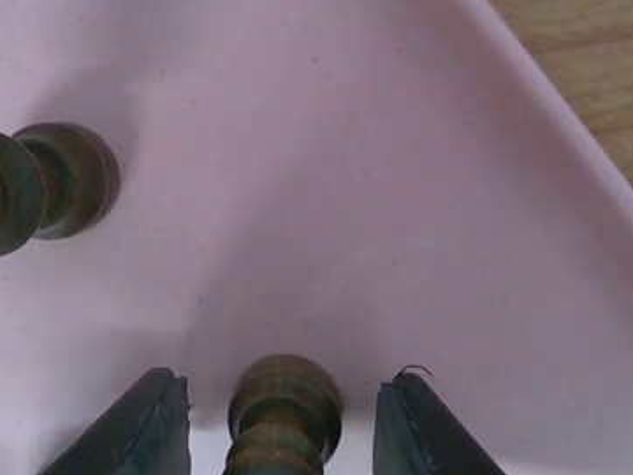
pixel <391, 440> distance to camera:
8.6 cm
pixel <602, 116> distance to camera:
9.6 cm
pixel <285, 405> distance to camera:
9.3 cm
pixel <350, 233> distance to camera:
9.9 cm
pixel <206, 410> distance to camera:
10.4 cm
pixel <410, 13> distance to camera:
9.2 cm
